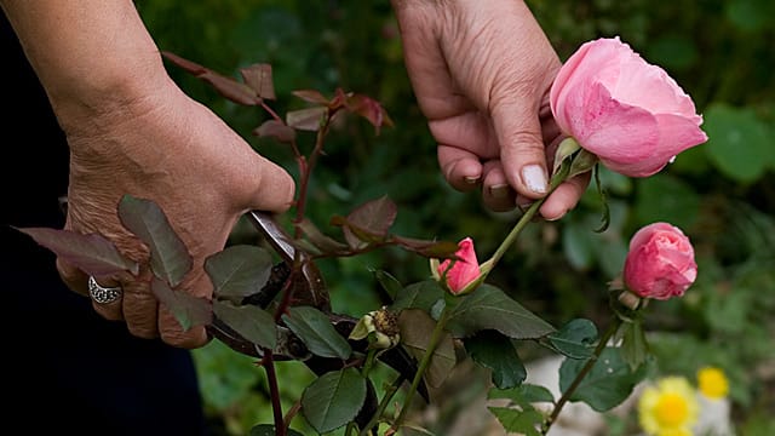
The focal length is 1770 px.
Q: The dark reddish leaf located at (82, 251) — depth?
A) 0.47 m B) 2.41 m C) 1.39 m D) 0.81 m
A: D) 0.81 m
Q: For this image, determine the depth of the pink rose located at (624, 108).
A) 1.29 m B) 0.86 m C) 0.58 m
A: B) 0.86 m
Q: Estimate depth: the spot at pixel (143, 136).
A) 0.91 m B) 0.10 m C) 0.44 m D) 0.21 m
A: A) 0.91 m
